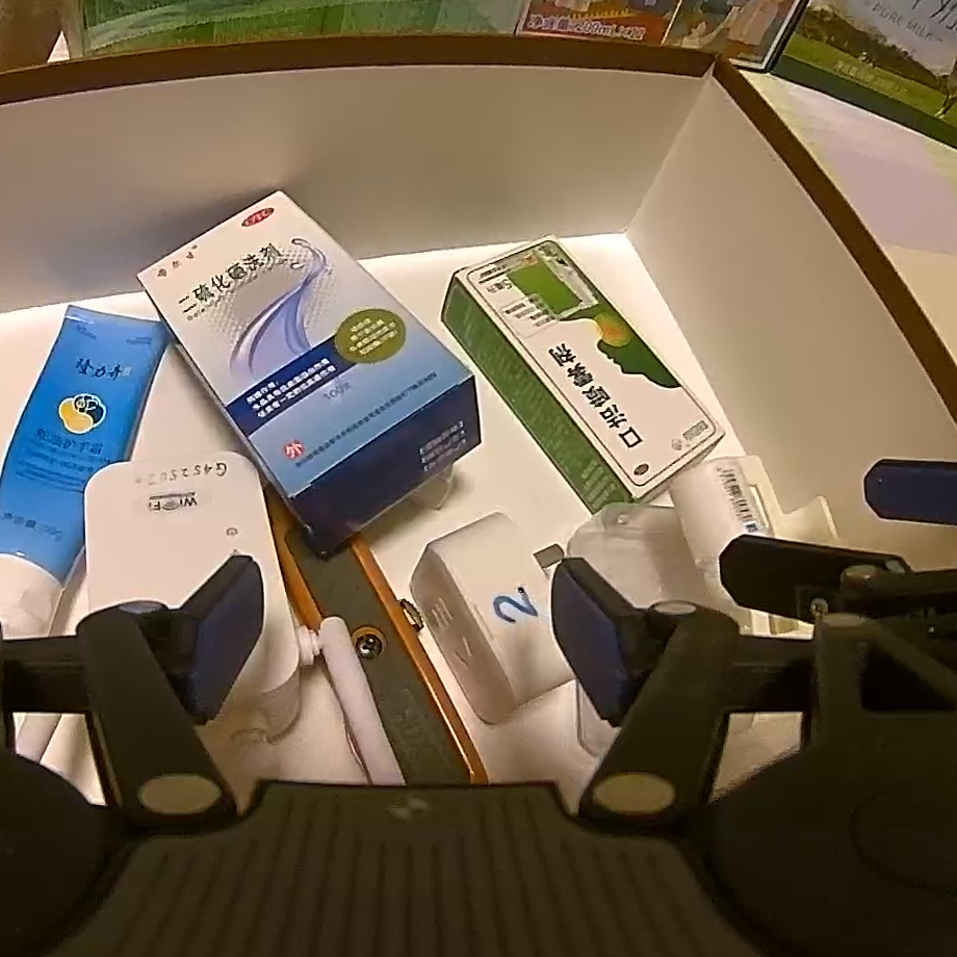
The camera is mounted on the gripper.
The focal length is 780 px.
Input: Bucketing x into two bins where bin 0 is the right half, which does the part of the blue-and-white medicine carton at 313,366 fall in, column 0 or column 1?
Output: column 1
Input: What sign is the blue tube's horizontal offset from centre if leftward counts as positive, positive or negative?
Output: positive
